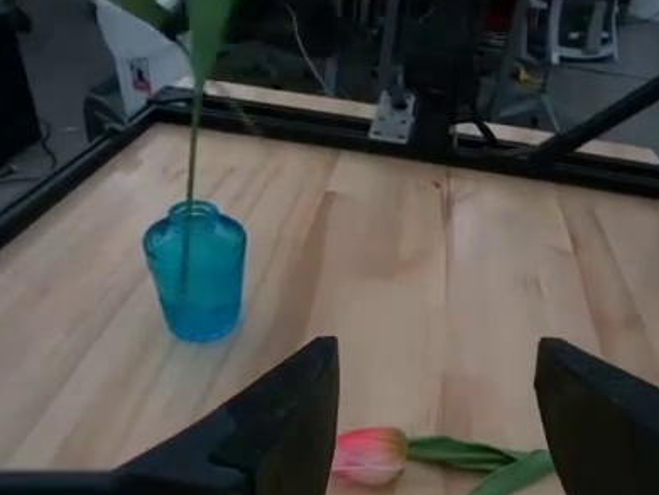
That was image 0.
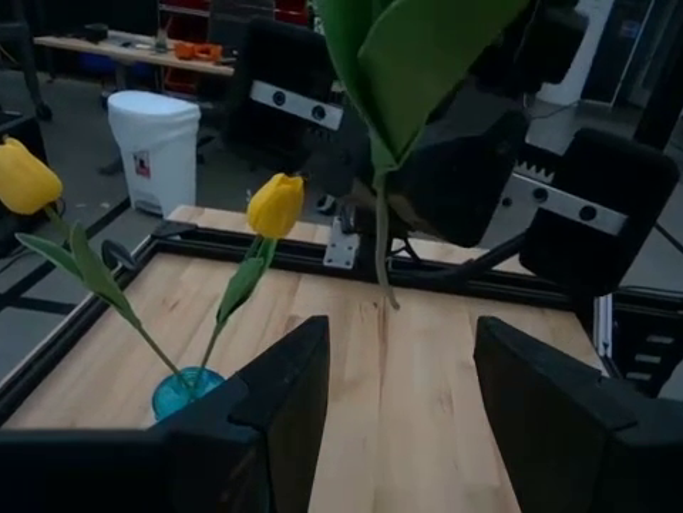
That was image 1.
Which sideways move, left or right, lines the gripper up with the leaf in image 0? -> right
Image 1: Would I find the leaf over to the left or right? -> left
